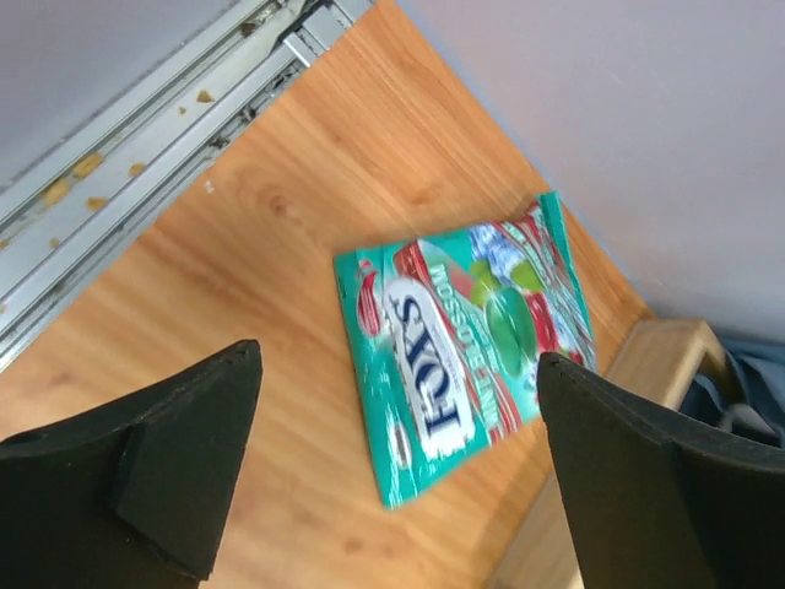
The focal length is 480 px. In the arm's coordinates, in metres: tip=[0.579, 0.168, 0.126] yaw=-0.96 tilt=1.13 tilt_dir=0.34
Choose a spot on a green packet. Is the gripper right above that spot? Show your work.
Green packet: at (454, 313)
Where the gripper would land: (293, 367)
Offset right in the image ~ 0.081 m
Offset up in the image ~ 0.032 m
Image right, in the arm's axes = (cos(yaw), sin(yaw)) = (cos(-0.96), sin(-0.96)) = (0.574, -0.819)
Image up, in the arm's axes = (-sin(yaw), cos(yaw)) = (0.819, 0.574)
Move = offset right * image right + offset up * image up = 0.081 * (0.574, -0.819) + 0.032 * (0.819, 0.574) = (0.073, -0.048) m
Target = tip + move = (0.579, 0.168) + (0.073, -0.048) = (0.652, 0.120) m
Distance to move = sqrt(0.073**2 + (-0.048)**2) = 0.087 m
Lined up (within 0.02 m)? 0.087 >= 0.02, so no
